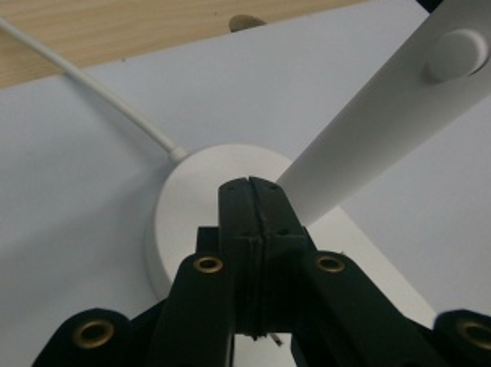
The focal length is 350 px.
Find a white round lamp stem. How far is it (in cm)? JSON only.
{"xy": [488, 33], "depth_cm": 6.5}
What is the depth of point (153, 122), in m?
0.215
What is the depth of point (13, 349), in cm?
13.9
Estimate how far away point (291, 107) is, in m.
0.261
